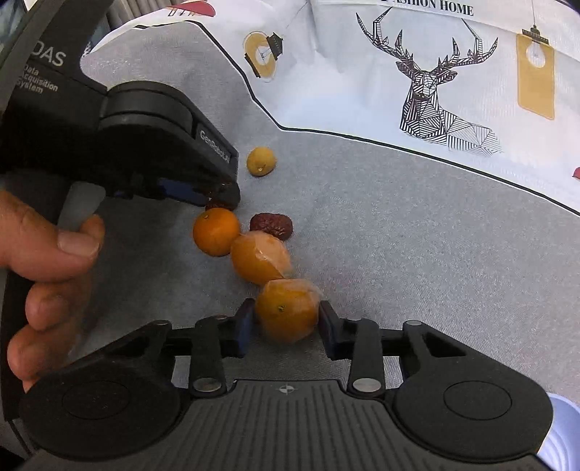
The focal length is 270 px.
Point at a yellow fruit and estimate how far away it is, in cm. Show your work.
Pixel: (260, 161)
Edge pixels: (247, 169), (273, 153)
Apparent size = √((273 - 247)² + (169 - 153)²) = 31 px
Real size ≈ 2.9 cm
Distance from the camera = focal length × real size / apparent size = 270 × 2.9 / 31 = 25.3 cm
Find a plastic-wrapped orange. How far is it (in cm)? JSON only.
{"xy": [288, 310], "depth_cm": 13.1}
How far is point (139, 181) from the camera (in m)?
0.17
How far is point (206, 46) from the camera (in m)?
0.21
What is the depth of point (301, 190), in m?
0.24
